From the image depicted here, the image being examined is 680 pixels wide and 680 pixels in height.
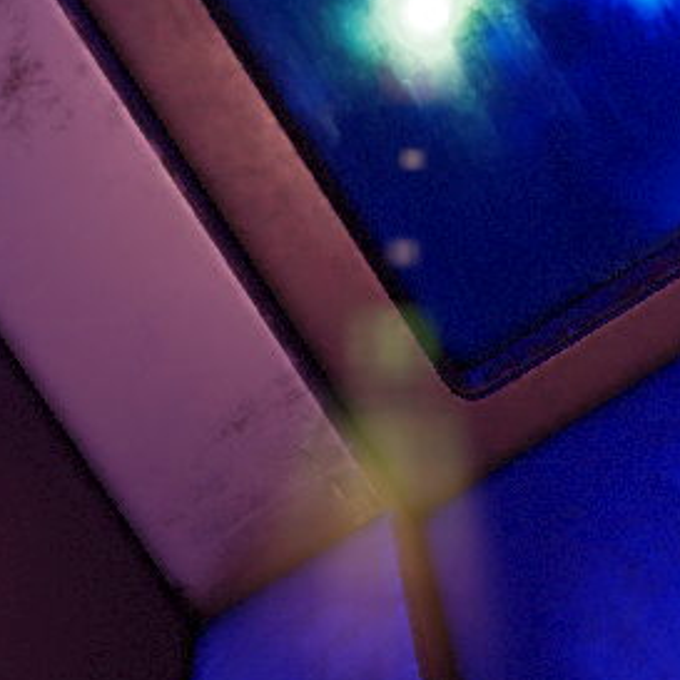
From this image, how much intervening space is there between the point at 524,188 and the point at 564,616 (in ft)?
2.58

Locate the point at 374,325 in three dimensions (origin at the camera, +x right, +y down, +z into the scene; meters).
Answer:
(0.07, -0.04, 1.47)

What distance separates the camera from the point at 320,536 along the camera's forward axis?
144 centimetres

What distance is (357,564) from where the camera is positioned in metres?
1.36

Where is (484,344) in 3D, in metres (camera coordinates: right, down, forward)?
(0.30, 0.00, 1.65)

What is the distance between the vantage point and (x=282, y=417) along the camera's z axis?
1.40 metres

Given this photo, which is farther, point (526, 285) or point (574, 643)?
point (526, 285)

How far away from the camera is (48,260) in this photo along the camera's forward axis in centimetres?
136

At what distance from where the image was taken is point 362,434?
1510 mm

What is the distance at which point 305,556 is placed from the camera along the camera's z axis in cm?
145

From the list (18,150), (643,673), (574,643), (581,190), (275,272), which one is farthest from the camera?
(581,190)

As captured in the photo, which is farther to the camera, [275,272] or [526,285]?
[526,285]

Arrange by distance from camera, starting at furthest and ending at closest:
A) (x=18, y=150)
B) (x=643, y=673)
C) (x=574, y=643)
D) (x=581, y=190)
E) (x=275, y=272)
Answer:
(x=581, y=190) > (x=275, y=272) > (x=18, y=150) > (x=574, y=643) > (x=643, y=673)

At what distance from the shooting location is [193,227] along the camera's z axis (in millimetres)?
1330

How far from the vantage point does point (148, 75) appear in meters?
1.39

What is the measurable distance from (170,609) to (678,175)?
1230 mm

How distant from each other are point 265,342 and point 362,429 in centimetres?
28

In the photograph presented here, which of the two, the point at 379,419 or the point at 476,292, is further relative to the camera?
the point at 476,292

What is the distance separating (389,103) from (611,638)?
998mm

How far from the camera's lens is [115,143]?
1.30 meters

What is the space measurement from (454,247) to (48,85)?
807 mm

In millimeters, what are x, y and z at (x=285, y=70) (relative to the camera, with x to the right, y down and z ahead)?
(-109, -543, 1541)

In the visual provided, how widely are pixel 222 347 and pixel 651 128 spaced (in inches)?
37.0
